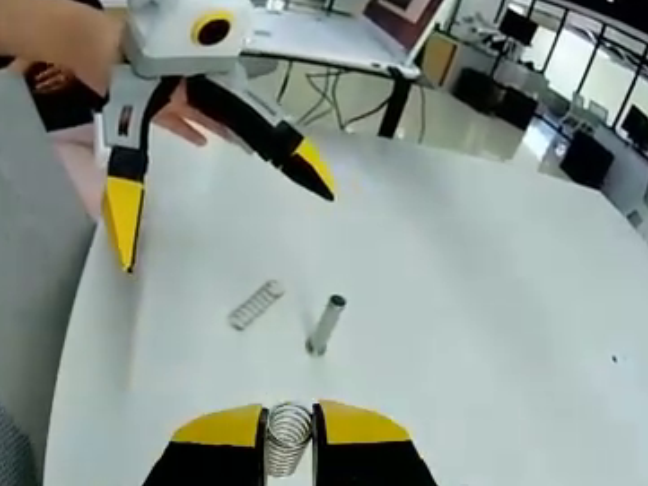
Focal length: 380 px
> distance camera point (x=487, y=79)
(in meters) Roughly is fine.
4.17 meters
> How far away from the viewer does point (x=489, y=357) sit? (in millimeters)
329 millimeters
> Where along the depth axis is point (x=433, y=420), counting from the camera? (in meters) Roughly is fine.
0.26 meters
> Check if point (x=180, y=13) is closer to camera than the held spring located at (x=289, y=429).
no
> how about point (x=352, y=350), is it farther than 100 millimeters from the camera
yes
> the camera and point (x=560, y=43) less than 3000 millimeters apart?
no
